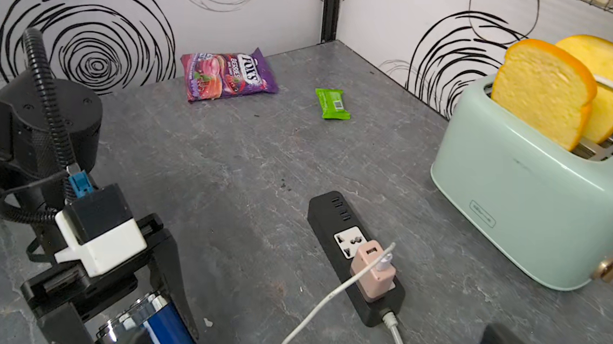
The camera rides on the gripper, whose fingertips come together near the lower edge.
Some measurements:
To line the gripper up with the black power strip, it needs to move 0.012 metres right.
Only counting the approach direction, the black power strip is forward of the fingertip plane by 0.312 metres.
